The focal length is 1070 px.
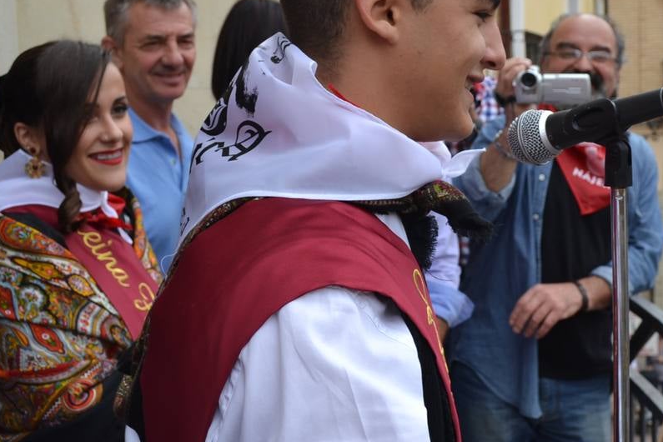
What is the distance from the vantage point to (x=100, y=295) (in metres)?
2.32

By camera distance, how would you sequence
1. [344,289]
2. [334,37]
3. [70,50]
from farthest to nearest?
1. [70,50]
2. [334,37]
3. [344,289]

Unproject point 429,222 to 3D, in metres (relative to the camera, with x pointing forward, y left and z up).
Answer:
(1.46, -0.13, 0.00)

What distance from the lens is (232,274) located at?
1.24 meters

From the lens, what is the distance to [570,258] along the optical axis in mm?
2946

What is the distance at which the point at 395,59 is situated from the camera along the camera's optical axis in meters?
1.40

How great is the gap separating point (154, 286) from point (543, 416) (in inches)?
44.3

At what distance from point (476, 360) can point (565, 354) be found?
25 cm

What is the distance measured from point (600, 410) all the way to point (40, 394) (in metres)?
1.53

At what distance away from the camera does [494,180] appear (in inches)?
110

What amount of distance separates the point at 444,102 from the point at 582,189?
1616 mm

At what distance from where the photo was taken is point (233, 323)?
3.90 feet

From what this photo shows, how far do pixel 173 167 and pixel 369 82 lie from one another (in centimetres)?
219

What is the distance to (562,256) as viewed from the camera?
296cm

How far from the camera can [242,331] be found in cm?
117

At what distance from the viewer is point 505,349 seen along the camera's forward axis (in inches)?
116

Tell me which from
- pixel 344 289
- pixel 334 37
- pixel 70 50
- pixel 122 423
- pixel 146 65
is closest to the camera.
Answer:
pixel 344 289

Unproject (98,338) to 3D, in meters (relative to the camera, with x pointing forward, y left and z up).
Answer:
(2.27, 0.48, -0.24)

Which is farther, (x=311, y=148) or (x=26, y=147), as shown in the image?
(x=26, y=147)

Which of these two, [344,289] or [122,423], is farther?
[122,423]

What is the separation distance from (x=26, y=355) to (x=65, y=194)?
0.44m

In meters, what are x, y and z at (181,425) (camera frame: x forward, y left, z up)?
(1.28, 0.17, -0.24)

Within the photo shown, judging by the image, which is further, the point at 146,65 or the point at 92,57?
the point at 146,65
